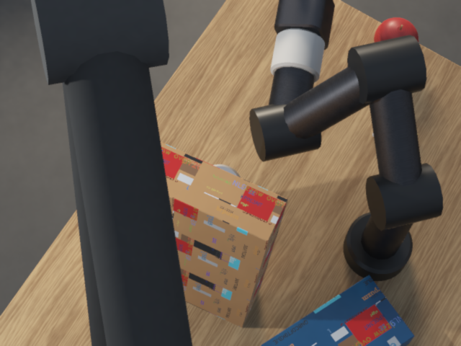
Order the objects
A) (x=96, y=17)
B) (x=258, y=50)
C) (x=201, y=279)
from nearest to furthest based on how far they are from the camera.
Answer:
(x=96, y=17), (x=201, y=279), (x=258, y=50)

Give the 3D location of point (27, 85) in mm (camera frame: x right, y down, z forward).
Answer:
(-390, -168, 2420)

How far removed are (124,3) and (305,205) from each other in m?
0.85

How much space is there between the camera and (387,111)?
4.576 feet

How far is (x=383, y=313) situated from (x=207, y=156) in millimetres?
308

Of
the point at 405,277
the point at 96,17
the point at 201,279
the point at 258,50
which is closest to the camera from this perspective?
the point at 96,17

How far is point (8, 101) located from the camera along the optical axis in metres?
2.40

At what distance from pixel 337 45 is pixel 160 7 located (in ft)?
3.09

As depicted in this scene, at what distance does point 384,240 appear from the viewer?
1.51 m

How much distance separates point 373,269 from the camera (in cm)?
156.1

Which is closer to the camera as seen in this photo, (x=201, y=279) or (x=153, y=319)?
(x=153, y=319)

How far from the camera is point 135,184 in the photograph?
0.81 m

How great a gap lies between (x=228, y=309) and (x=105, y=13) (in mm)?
767

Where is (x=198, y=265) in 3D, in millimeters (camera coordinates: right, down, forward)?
(-36, 105, 1430)

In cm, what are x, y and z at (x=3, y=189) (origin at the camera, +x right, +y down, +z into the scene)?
(-41.8, 3.0, 232.9)

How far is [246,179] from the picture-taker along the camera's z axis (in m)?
1.63

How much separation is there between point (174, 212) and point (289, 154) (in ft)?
0.71

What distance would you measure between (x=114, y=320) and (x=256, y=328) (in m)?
0.74

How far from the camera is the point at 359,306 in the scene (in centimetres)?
153.7

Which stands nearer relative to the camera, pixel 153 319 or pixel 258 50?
pixel 153 319

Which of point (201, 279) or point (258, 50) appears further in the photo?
point (258, 50)

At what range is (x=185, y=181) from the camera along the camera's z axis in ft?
4.27

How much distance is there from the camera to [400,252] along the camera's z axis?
61.90 inches
